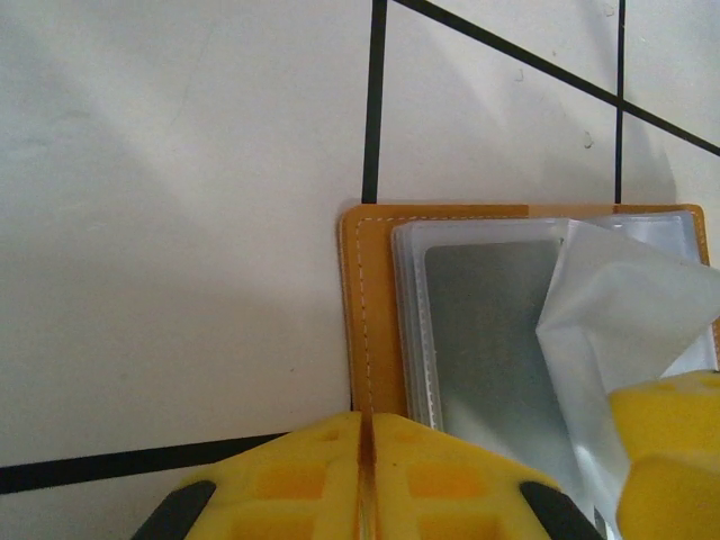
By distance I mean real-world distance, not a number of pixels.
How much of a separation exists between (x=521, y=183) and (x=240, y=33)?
0.268 ft

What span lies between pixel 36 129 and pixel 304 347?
5.7 cm

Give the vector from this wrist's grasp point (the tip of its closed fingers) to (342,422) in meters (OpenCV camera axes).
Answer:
(-0.004, -0.006, -0.009)

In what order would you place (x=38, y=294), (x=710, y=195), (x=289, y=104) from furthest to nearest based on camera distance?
1. (x=710, y=195)
2. (x=289, y=104)
3. (x=38, y=294)

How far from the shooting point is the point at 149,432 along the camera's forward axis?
74mm

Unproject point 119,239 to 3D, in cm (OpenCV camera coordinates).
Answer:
(-3.9, -0.6, 7.2)

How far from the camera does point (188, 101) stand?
78 mm

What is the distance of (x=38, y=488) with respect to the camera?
0.219ft

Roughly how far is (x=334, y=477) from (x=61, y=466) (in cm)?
4.2

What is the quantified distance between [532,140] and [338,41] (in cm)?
6.4

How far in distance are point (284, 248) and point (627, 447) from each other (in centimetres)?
8.8

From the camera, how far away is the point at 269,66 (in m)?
0.086

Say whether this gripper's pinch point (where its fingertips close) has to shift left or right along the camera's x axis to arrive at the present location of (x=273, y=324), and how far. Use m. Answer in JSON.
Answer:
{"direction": "left", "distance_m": 0.018}

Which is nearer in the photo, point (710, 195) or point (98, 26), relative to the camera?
point (98, 26)

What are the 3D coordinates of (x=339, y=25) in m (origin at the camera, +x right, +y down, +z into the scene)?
(-0.004, -0.053, 0.094)

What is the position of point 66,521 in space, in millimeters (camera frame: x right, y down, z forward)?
(-45, 39, 68)

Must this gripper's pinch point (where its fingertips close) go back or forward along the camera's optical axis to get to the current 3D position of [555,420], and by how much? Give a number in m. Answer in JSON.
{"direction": "forward", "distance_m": 0.023}

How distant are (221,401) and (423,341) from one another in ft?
0.137

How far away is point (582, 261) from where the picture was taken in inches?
4.61

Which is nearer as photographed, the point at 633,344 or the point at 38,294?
the point at 38,294

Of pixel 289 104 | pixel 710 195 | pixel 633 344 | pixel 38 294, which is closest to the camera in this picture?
pixel 38 294

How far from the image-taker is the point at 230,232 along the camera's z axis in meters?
0.082

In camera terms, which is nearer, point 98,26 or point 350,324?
point 98,26

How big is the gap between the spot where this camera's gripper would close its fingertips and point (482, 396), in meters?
0.029

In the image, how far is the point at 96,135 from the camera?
7.1 centimetres

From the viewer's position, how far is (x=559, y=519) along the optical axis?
56 mm

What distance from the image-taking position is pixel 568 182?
13.5cm
